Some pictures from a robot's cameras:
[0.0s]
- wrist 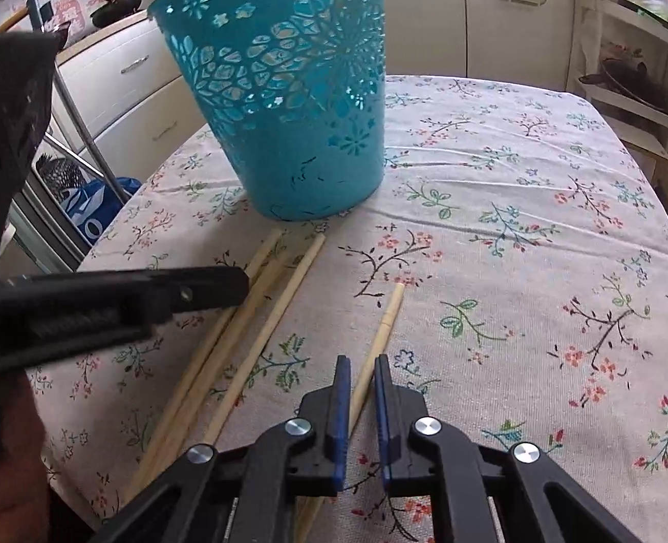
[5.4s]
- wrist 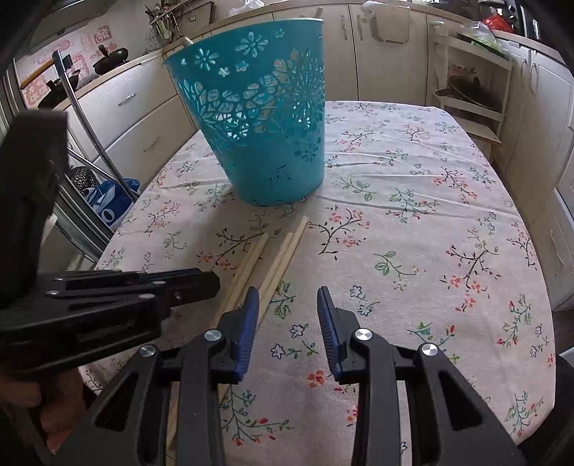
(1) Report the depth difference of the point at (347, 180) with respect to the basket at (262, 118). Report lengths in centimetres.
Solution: 8.0
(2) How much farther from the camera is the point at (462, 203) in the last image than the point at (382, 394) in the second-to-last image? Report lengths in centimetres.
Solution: 7.3
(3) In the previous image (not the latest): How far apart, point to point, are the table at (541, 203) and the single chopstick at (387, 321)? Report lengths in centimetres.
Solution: 13.0
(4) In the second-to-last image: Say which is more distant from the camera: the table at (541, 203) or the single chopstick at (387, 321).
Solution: table
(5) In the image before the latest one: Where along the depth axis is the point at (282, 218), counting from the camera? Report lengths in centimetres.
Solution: 20.1
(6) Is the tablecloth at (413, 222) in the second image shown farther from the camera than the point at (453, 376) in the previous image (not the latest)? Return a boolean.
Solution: True
